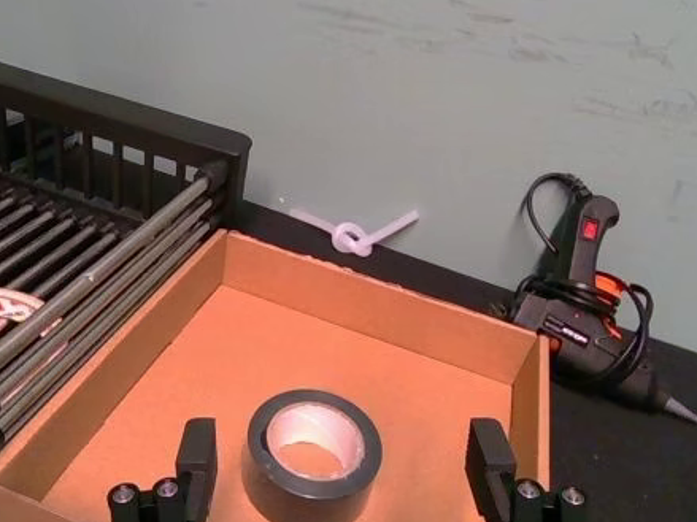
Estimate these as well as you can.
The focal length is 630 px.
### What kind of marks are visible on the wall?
Faint, dark scuffs and smudges.

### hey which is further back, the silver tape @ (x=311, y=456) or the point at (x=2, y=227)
The point at (x=2, y=227)

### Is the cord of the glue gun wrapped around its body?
Yes, it is.

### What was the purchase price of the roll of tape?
The price of the roll of tape cannot be determined from the photo.

